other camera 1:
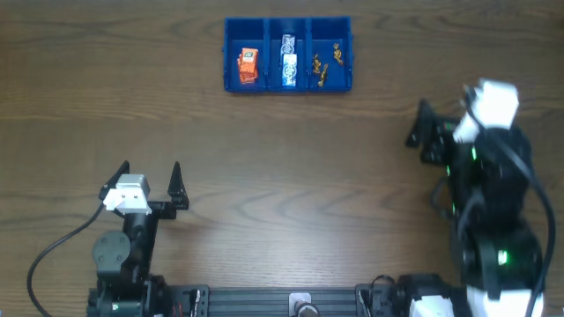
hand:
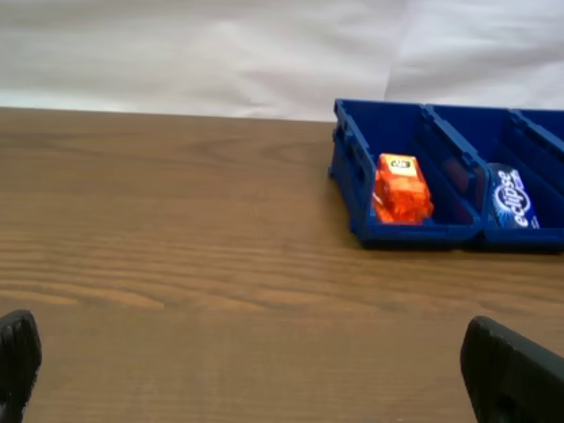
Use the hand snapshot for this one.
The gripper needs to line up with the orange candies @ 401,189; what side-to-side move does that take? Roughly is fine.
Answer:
126 mm to the right
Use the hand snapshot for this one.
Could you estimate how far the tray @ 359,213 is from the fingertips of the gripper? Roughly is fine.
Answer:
319 mm
